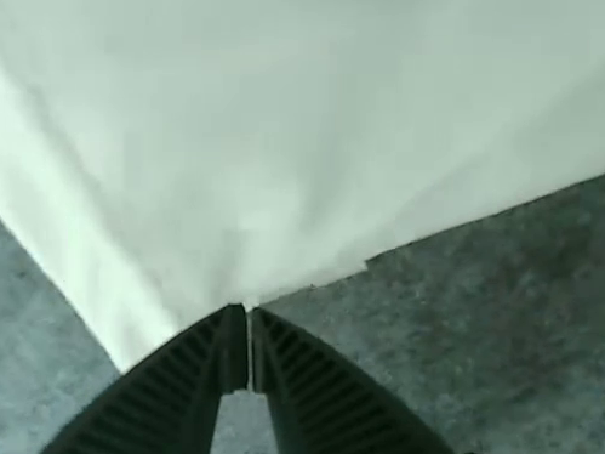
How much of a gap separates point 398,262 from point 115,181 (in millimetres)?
75

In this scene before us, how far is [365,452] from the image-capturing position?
87 mm

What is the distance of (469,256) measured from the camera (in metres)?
0.149

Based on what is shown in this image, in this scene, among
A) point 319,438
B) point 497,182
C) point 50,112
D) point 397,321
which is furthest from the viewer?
point 397,321

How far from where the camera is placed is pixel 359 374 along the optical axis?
4.18 inches

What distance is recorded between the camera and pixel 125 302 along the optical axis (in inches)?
5.55

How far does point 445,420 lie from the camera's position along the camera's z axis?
0.599 feet

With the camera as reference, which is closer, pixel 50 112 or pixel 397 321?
pixel 50 112

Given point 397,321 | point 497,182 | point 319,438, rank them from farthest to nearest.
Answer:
point 397,321 > point 497,182 > point 319,438

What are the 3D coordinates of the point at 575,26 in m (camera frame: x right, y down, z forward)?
(0.056, -0.041, 0.116)

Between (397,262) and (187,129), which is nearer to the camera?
(187,129)

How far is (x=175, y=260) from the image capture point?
0.444 feet

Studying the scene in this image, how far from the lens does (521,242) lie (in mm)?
148

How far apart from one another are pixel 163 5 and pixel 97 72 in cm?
1.9

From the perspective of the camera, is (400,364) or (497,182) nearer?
(497,182)

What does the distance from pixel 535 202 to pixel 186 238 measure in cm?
8.8

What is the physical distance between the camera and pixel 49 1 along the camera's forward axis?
99 millimetres

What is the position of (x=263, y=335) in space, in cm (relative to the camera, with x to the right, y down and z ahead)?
(-0.8, 2.4, 11.8)

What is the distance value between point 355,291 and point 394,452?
0.065m

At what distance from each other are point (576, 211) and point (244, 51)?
9.4cm

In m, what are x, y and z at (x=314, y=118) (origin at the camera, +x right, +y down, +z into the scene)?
(0.003, -0.024, 0.120)

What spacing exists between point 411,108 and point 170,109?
52mm

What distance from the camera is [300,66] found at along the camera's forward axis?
11.3 cm
